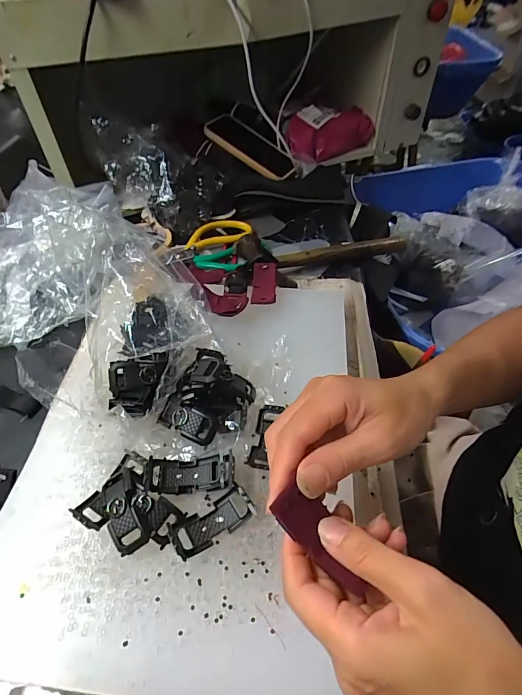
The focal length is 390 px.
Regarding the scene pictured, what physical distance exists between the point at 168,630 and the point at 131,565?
0.155 feet

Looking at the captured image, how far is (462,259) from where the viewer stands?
789 mm

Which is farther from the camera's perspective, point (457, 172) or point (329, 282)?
point (457, 172)

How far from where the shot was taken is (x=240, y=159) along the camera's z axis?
0.666m

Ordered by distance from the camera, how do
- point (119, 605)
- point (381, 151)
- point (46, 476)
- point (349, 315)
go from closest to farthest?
point (119, 605)
point (46, 476)
point (349, 315)
point (381, 151)

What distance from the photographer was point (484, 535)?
316 millimetres

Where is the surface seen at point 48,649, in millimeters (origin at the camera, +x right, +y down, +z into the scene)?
(-127, 181, 235)

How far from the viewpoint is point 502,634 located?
165mm

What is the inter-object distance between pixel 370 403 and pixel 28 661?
0.829 ft

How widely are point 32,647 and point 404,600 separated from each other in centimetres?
22.1

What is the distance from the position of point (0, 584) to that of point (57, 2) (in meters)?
0.592

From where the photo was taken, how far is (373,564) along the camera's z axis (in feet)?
0.616

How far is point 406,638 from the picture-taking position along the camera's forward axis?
0.168 m

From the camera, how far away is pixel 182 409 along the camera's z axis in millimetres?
316

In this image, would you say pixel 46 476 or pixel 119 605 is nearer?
pixel 119 605

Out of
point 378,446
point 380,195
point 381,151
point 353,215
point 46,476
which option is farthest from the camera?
point 380,195

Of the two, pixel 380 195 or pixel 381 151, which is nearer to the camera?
pixel 381 151

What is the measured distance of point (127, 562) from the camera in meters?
0.264

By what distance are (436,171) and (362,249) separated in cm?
55.6

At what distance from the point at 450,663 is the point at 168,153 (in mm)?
682

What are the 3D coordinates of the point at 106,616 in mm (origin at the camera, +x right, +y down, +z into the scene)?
(-96, 168, 245)

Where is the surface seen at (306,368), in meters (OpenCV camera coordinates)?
(0.043, 0.020, 0.372)

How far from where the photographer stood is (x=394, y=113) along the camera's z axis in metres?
0.718
